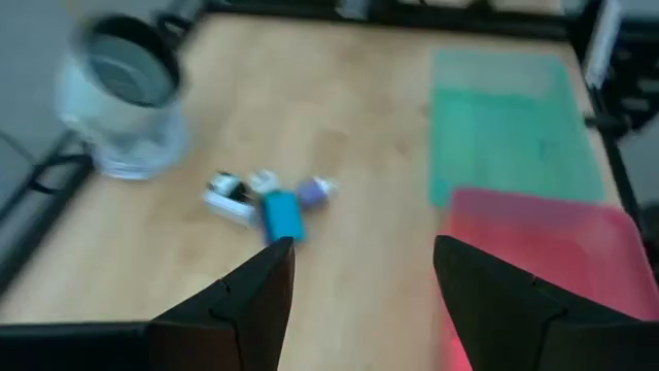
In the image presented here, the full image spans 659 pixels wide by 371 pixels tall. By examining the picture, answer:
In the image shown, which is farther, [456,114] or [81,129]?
[456,114]

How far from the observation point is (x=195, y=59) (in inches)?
24.26

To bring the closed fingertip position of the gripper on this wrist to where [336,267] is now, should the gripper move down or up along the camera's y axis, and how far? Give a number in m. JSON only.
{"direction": "down", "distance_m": 0.073}

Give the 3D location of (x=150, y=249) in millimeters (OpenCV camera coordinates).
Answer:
(-226, 76, 414)

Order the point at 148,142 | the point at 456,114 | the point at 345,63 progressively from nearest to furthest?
the point at 148,142 < the point at 456,114 < the point at 345,63

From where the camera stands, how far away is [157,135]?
466mm

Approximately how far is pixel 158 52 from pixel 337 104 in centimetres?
26.2

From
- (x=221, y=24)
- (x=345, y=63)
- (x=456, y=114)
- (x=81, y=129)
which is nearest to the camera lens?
(x=81, y=129)

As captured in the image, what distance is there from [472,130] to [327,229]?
10.69 inches

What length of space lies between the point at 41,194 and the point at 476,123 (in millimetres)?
639

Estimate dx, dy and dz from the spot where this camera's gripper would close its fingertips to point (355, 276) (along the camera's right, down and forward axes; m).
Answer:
(0.017, 0.083, 0.280)

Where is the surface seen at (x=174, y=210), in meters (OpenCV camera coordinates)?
(-0.210, 0.029, 0.443)

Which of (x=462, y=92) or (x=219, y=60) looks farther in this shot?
(x=219, y=60)

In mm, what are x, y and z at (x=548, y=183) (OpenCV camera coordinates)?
(293, -7, 448)

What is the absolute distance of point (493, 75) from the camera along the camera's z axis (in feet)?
1.721

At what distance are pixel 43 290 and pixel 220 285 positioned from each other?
1.504 feet

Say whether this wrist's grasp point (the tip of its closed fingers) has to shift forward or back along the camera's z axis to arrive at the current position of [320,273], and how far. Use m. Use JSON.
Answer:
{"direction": "forward", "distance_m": 0.283}

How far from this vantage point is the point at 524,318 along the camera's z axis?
0.064m

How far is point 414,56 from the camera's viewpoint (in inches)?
23.72

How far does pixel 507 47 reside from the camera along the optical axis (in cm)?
60.5

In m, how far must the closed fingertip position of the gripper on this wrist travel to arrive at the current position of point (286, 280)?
0.029

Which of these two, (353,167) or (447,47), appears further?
(447,47)

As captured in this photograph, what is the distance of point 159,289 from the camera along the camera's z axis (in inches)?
15.24

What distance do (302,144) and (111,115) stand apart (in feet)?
0.790

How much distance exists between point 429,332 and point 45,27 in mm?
2809

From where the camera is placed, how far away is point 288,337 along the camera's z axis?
1.166 ft

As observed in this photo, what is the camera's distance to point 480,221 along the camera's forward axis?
0.408 m
